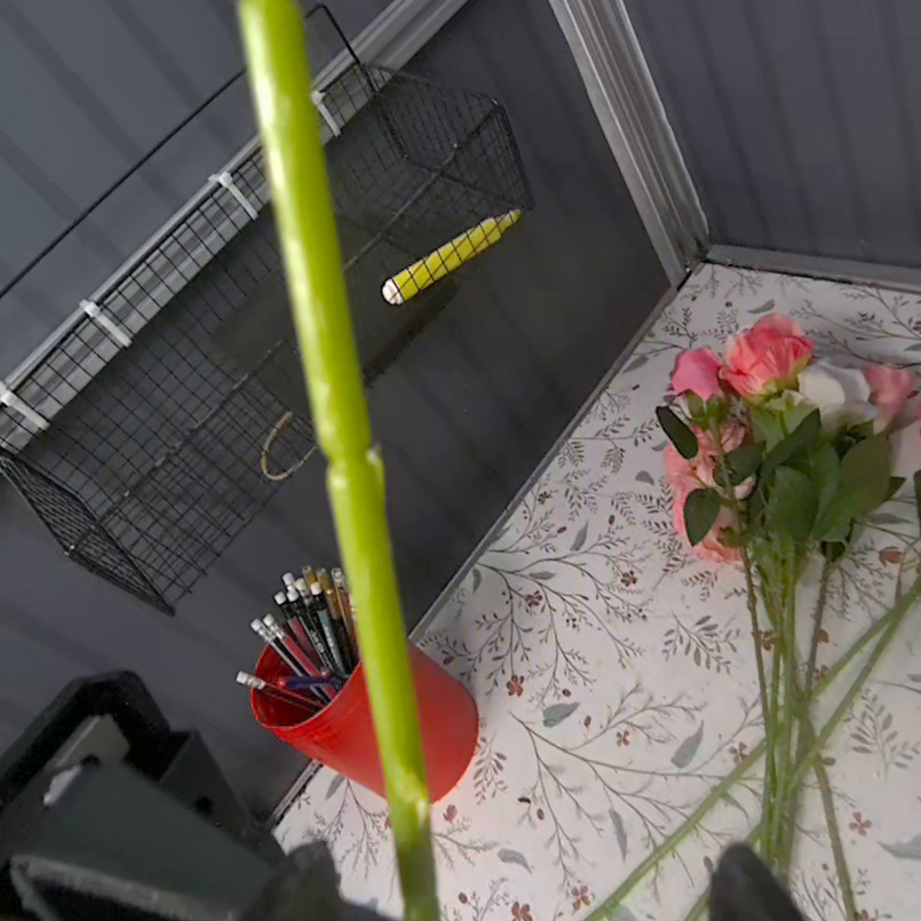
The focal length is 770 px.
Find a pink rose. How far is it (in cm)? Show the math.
Location: (771, 348)
Endpoints: (726, 382), (802, 332)
Size in pixels = √((802 - 726)² + (382 - 332)²) = 91 px
Actual size ≈ 6.8 cm
Distance = focal length · actual size / size in pixels = 770 · 6.8 / 91 = 57.5 cm
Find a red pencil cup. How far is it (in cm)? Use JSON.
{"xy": [336, 735], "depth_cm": 53.1}
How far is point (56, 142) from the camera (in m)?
0.495
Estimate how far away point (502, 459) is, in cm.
82.2
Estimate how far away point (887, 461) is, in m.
0.581
